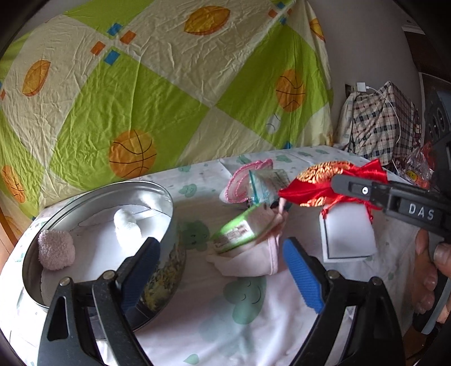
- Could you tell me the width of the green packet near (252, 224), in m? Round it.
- Approx. 0.03 m
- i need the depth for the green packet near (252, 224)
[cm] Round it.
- Approx. 16 cm
